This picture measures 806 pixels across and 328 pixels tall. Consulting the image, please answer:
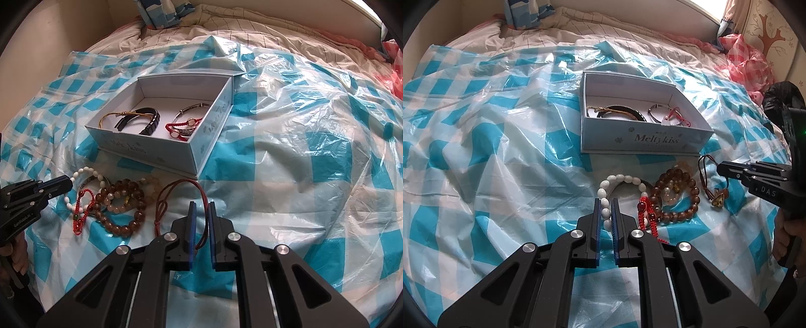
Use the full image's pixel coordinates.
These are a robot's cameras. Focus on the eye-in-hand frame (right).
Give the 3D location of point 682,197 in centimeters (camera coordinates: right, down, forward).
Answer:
(9.5, 3.9, 16.7)

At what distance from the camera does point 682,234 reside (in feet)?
0.442

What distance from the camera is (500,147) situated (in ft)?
0.450

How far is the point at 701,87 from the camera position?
35.3 cm

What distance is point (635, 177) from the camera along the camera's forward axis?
0.165 m

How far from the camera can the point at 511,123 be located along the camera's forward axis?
0.515 ft

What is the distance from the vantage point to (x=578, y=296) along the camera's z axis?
0.091m

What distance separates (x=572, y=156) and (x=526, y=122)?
7.9 cm

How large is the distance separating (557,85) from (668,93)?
8.49 inches

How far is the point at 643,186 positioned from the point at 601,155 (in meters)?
0.059

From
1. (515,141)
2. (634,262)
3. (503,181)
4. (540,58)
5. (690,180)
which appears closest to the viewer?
(634,262)

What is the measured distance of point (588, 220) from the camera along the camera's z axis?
0.311 feet

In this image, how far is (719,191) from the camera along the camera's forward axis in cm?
17.4

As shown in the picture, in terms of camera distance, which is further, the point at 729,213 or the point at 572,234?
the point at 729,213

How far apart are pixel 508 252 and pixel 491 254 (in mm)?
30

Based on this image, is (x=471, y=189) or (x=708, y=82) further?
(x=708, y=82)

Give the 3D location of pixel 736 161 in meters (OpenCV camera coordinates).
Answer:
(0.236, -0.005, 0.202)

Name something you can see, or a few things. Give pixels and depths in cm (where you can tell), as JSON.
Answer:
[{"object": "white bead bracelet", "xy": [617, 188]}, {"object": "open Meltykiss box", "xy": [645, 141], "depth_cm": 17.7}, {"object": "blue-checked plastic sheet", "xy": [478, 151], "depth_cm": 13.5}]
